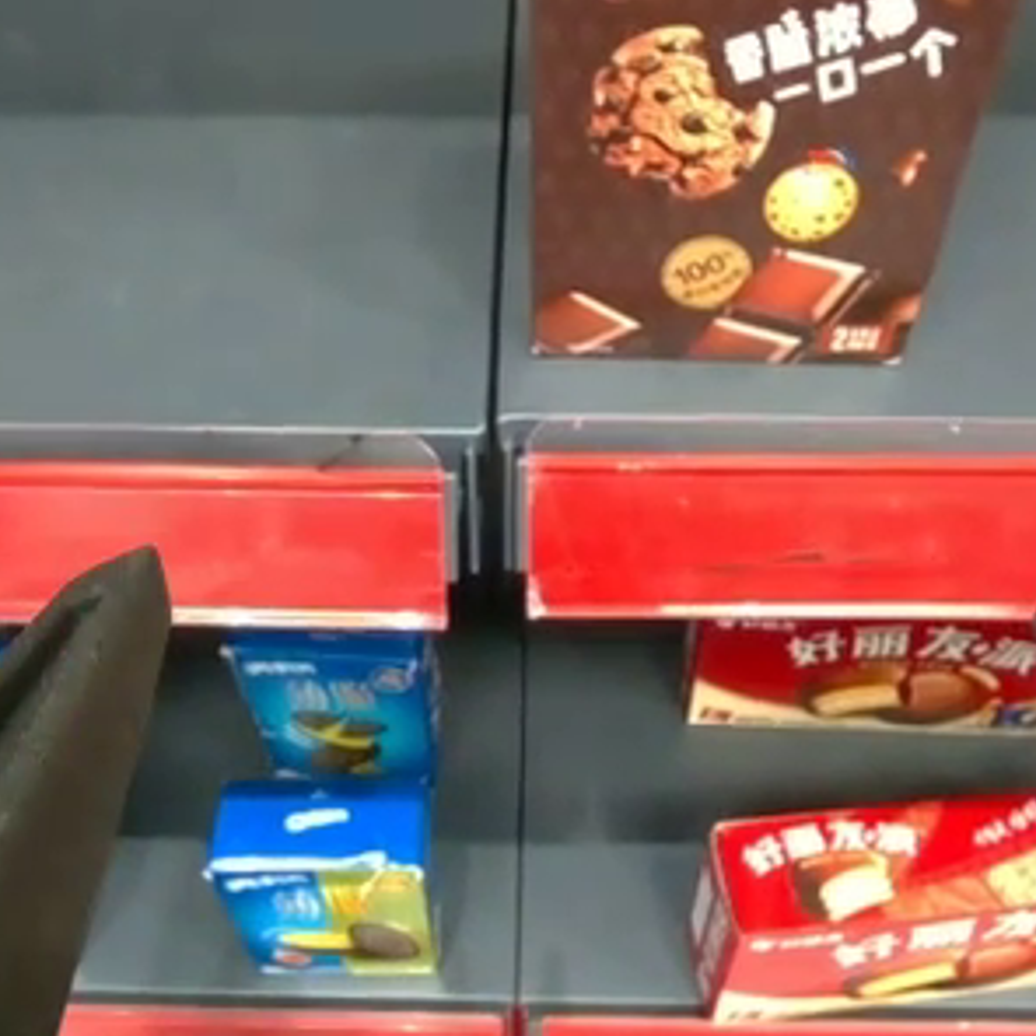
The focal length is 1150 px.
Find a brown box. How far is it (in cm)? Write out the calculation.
Position in the image: (757, 120)
Endpoints: (533, 180), (957, 180)
Span in the image = 957 − 533 = 424 px
True span ≈ 9.0 cm
Depth = focal length × true span ÷ span in the image = 1150 × 9.0 ÷ 424 = 24.4 cm
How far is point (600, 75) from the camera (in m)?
0.226
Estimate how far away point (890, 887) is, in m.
0.511
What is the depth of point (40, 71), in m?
0.372
